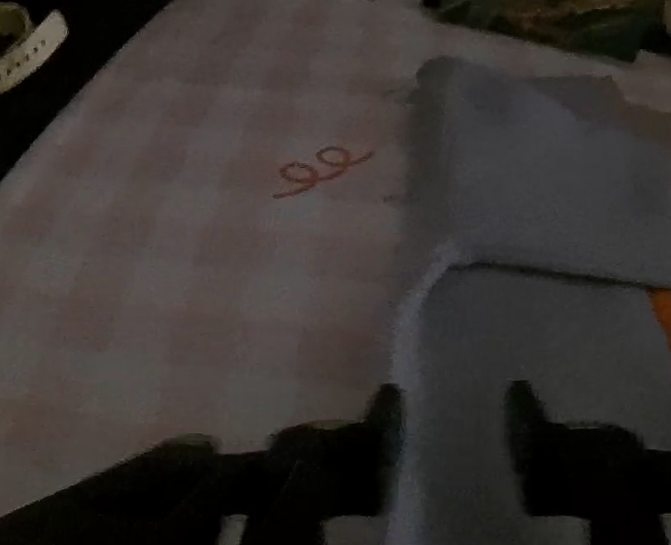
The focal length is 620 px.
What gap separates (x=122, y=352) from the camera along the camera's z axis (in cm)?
22.9

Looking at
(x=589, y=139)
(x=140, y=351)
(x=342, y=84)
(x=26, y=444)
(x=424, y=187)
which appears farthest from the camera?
(x=342, y=84)

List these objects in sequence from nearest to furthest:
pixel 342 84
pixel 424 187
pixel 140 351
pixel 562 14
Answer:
pixel 140 351 < pixel 424 187 < pixel 342 84 < pixel 562 14

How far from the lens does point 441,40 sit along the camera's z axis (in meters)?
0.435

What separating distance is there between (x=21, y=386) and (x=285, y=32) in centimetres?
31.6

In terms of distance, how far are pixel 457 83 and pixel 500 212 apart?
0.103m

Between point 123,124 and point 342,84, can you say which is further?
point 342,84

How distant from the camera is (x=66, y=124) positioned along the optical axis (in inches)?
13.21

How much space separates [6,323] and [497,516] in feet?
0.670

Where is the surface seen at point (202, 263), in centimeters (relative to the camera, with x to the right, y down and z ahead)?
(-5.8, -0.4, 26.3)

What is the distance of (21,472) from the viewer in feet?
0.623

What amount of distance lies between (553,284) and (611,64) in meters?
0.276

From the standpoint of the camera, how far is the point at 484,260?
10.13 inches

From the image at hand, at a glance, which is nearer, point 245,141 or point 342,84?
point 245,141

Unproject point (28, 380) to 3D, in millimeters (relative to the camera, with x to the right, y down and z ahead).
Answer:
(-120, 41, 217)

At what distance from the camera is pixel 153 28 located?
42.9 cm

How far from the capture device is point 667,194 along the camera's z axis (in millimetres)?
299

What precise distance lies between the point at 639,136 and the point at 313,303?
23.2 cm

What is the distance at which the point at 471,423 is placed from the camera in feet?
0.690

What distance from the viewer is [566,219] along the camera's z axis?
0.273 meters

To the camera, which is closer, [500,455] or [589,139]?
[500,455]

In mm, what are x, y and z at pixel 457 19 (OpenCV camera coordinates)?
(92, -200, 454)

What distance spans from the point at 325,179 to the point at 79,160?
0.135 meters
